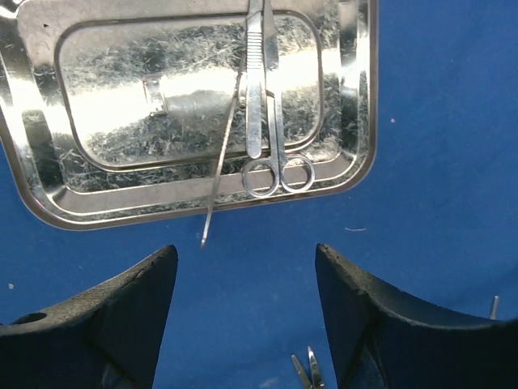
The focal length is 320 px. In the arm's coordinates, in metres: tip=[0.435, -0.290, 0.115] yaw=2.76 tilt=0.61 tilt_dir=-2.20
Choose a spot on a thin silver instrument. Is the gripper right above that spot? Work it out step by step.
Thin silver instrument: at (241, 65)
Spot straight below the gripper: (231, 200)
Error right in the picture ≈ 0.009 m
Error up in the picture ≈ 0.094 m
Picture right, in the arm's axes = (cos(yaw), sin(yaw)) = (cos(2.76), sin(2.76)) = (-0.928, 0.372)
Picture up, in the arm's axes = (-sin(yaw), cos(yaw)) = (-0.372, -0.928)
Move = error right * picture right + error up * picture up = 0.009 * (-0.928, 0.372) + 0.094 * (-0.372, -0.928) = (-0.043, -0.084) m
Goal = tip + move = (0.435, -0.290) + (-0.043, -0.084) = (0.392, -0.374) m
Distance to move = sqrt((-0.043)^2 + (-0.084)^2) = 0.094 m
Lined up (within 0.02 m)? 0.094 >= 0.02, so no
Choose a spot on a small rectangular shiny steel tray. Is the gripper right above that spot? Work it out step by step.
Small rectangular shiny steel tray: at (117, 87)
Spot straight below the gripper: (231, 200)
Error right in the picture ≈ -0.071 m
Error up in the picture ≈ 0.078 m
Picture right, in the arm's axes = (cos(yaw), sin(yaw)) = (cos(2.76), sin(2.76)) = (-0.928, 0.372)
Picture up, in the arm's axes = (-sin(yaw), cos(yaw)) = (-0.372, -0.928)
Move = error right * picture right + error up * picture up = -0.071 * (-0.928, 0.372) + 0.078 * (-0.372, -0.928) = (0.037, -0.099) m
Goal = tip + move = (0.435, -0.290) + (0.037, -0.099) = (0.472, -0.389) m
Distance to move = sqrt(0.037^2 + (-0.099)^2) = 0.106 m
Lined up (within 0.02 m)? 0.106 >= 0.02, so no
